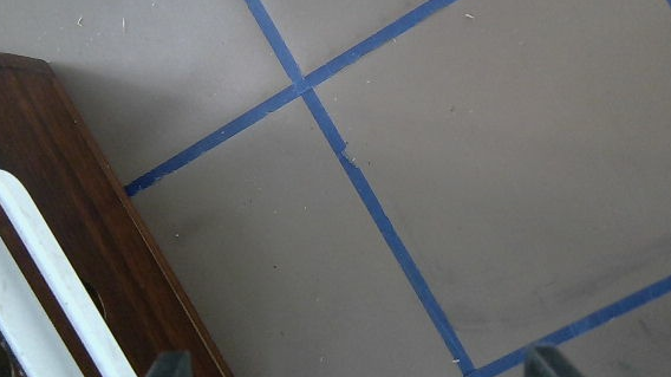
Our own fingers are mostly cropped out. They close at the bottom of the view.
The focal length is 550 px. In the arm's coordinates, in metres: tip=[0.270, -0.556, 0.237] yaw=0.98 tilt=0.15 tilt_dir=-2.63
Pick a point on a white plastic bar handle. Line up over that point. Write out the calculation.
White plastic bar handle: pixel (23, 322)
Going straight down, the gripper lands at: (376, 228)
Offset right in the picture ~ -0.164 m
Offset up in the picture ~ -0.020 m
Picture right, in the arm's axes = (cos(yaw), sin(yaw)) = (cos(0.98), sin(0.98)) = (0.557, 0.830)
Picture up, in the arm's axes = (-sin(yaw), cos(yaw)) = (-0.830, 0.557)
Move = offset right * picture right + offset up * picture up = -0.164 * (0.557, 0.830) + (-0.020) * (-0.830, 0.557) = (-0.075, -0.147) m
Target = tip + move = (0.270, -0.556) + (-0.075, -0.147) = (0.195, -0.703) m
Length of the move = sqrt((-0.075)**2 + (-0.147)**2) = 0.165 m
Lined up already (within 0.02 m)? 0.165 >= 0.02, so no
